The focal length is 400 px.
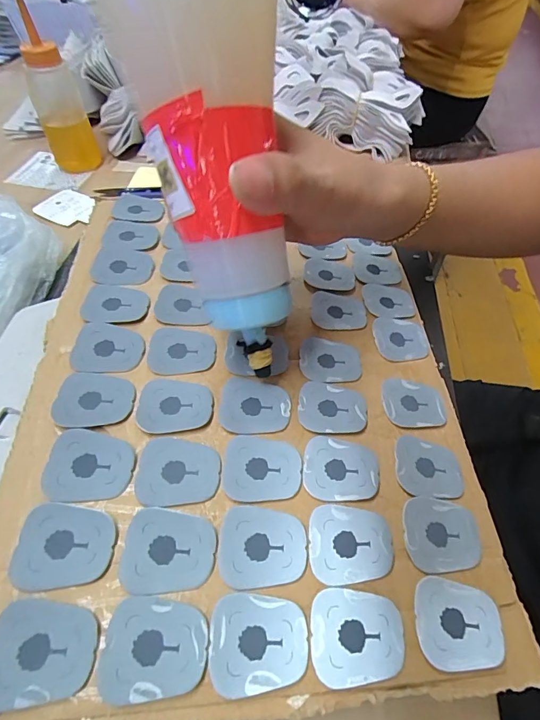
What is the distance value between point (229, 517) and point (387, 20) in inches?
37.24

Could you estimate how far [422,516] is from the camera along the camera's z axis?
19.6cm

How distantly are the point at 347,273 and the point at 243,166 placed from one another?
16.7 cm

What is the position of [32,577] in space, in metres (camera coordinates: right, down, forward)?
(-0.096, 0.088, 0.163)

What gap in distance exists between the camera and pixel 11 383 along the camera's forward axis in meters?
0.224

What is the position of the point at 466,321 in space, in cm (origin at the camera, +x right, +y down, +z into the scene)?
(65.4, -12.7, 133.3)

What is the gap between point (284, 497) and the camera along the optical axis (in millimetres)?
193

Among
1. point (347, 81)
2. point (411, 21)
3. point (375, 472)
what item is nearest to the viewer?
point (375, 472)

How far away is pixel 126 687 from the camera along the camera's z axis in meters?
0.144

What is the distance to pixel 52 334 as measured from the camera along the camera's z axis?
242 mm

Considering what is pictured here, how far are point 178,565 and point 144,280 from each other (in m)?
0.183

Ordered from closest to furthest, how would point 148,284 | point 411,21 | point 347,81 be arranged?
1. point 148,284
2. point 347,81
3. point 411,21

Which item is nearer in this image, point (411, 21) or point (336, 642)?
point (336, 642)

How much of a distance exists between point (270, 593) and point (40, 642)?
0.292 ft

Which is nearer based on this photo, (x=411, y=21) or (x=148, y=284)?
(x=148, y=284)

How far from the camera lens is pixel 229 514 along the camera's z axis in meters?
0.183

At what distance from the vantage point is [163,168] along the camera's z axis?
0.171 m

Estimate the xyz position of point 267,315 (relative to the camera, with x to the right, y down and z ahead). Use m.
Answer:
(-0.001, -0.021, 0.192)

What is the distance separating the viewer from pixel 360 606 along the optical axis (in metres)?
0.167

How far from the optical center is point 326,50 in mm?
566

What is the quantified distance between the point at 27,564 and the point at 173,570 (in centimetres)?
5.9

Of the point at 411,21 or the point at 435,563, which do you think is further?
the point at 411,21

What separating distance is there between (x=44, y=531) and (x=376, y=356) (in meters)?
0.203
